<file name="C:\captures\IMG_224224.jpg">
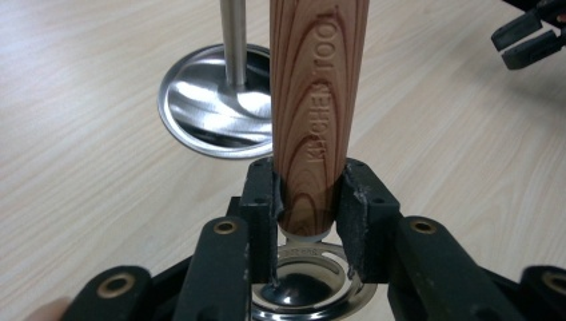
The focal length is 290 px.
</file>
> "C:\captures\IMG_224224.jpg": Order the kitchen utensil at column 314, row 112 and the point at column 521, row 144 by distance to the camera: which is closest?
kitchen utensil at column 314, row 112
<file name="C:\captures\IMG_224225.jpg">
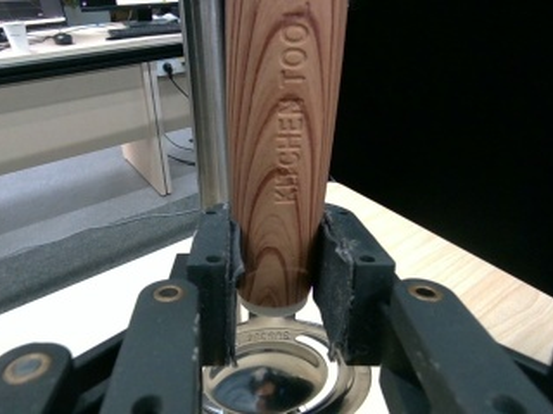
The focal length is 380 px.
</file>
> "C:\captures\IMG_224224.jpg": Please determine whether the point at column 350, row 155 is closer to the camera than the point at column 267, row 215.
nope
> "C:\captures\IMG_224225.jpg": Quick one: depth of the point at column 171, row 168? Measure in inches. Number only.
80.4
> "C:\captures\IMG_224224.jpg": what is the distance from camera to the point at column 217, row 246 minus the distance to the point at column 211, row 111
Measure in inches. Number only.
-7.6
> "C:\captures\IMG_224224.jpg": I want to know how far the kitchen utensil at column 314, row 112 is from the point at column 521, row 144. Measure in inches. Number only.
12.6
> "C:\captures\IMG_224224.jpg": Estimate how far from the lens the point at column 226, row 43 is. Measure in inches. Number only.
9.5
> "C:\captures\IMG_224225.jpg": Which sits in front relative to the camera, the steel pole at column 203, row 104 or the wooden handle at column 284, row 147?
wooden handle
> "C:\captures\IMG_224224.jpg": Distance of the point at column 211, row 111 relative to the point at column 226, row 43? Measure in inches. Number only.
2.3
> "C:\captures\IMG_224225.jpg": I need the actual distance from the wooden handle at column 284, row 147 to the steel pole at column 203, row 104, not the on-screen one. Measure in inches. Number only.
3.3
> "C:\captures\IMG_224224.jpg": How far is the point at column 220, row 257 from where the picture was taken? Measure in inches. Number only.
2.4
